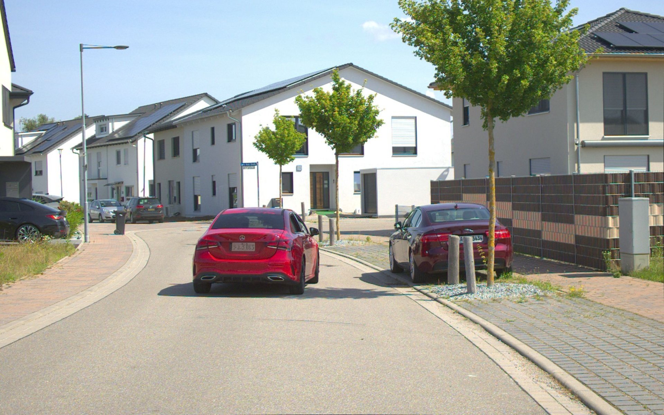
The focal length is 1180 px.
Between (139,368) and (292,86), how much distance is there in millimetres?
56727

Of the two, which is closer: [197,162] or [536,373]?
[536,373]

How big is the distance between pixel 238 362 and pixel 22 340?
2962mm

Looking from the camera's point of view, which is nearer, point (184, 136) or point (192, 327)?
point (192, 327)

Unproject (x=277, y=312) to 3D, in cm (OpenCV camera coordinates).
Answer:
(-73, 150, 1636)

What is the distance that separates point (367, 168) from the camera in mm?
66837

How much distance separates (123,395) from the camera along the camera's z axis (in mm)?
9303

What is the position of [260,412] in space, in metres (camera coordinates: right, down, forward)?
(-0.50, 1.50, 8.54)

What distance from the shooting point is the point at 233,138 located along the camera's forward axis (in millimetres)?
67774

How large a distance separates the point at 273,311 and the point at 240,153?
1982 inches

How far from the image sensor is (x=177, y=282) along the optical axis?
22207mm

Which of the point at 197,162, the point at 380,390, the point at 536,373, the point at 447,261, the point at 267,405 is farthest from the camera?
the point at 197,162

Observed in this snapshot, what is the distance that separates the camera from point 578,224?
80.4 ft

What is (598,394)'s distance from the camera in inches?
363

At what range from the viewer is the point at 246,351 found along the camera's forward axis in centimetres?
1190

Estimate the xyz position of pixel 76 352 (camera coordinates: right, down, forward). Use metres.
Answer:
(-2.54, 1.48, 11.87)

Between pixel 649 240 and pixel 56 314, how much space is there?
1052 cm

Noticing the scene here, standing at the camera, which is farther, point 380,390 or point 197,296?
point 197,296

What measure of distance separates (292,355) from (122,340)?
2147 mm

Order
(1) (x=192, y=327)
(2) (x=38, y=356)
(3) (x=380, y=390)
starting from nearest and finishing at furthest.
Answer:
(3) (x=380, y=390) → (2) (x=38, y=356) → (1) (x=192, y=327)

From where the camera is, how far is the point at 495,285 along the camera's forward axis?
20.6 m

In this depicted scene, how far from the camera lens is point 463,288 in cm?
1976

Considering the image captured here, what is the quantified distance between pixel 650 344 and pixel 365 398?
4147 millimetres
